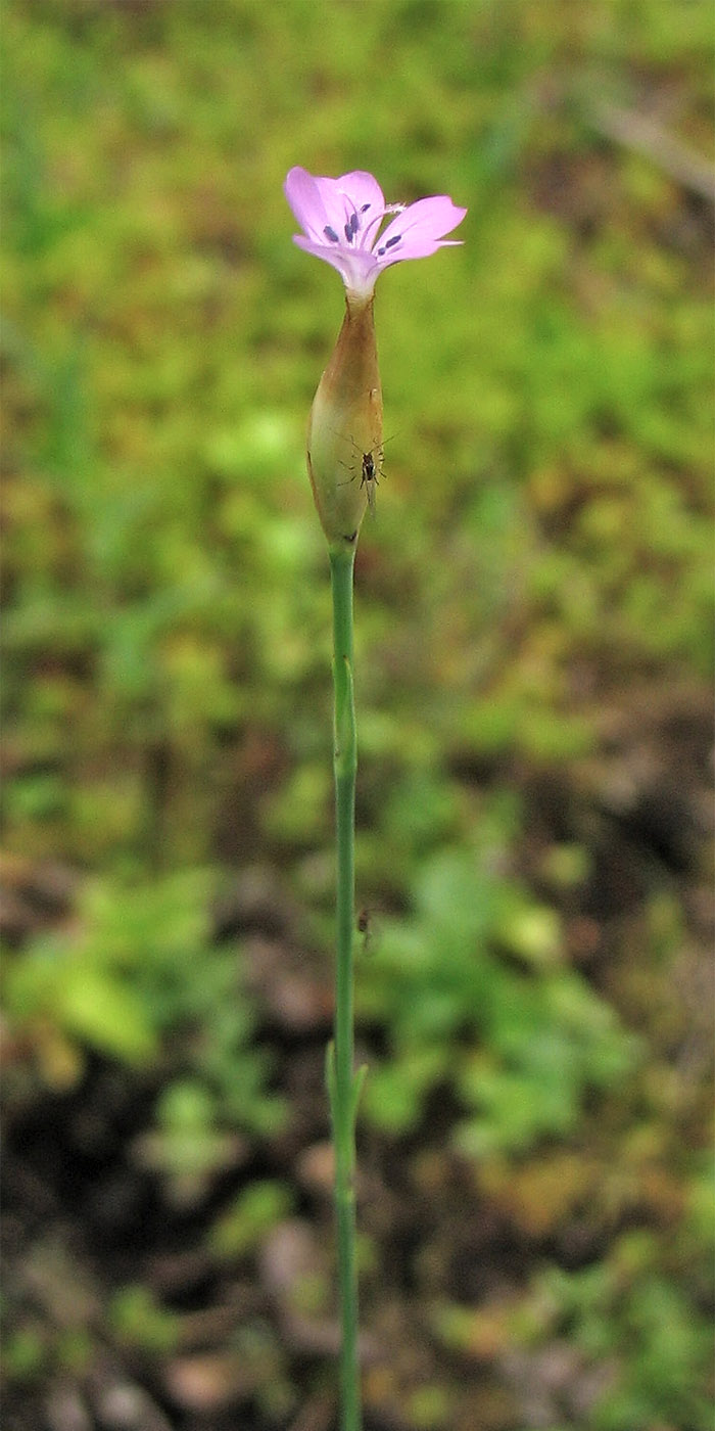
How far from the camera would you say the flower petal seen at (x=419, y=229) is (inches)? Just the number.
4.4
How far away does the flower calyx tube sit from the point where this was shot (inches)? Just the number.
4.3
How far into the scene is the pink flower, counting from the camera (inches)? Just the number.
4.5
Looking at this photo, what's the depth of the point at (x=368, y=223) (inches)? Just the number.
4.5
